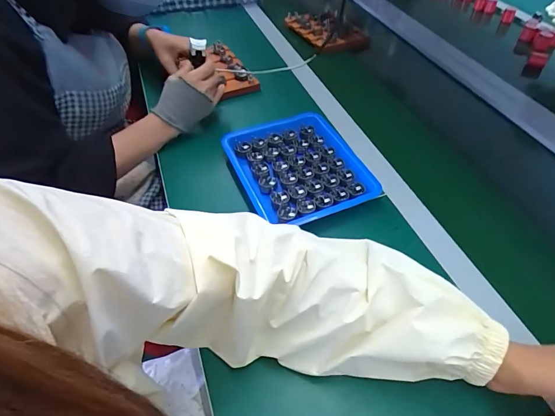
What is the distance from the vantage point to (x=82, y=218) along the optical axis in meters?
0.219

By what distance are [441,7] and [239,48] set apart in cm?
72.0

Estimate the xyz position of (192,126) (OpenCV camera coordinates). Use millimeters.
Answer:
(-146, -142, 632)

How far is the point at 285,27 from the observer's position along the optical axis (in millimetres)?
917

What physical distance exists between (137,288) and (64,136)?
1.234 ft

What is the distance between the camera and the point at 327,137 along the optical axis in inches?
22.36

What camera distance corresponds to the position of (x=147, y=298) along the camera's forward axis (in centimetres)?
23.6

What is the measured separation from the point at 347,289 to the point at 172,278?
0.153m

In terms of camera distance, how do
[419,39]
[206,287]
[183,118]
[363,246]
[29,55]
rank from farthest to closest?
[419,39]
[183,118]
[29,55]
[363,246]
[206,287]

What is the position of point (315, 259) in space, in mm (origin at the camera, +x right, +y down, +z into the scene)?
(36, 47, 324)

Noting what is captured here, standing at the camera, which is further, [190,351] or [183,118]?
[183,118]

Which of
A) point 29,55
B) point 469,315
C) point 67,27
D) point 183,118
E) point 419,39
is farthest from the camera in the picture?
point 419,39

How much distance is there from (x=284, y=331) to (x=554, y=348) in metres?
0.235

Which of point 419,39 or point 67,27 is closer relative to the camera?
point 67,27

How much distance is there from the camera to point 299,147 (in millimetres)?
562

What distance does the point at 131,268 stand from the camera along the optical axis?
0.739 ft

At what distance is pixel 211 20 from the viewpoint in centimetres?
94.1

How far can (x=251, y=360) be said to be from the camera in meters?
0.355

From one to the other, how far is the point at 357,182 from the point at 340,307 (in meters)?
0.229

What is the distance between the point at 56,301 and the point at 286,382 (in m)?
0.230

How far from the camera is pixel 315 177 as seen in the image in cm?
51.5

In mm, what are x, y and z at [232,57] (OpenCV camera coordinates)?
(-89, -305, 729)

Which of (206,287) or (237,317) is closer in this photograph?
(206,287)
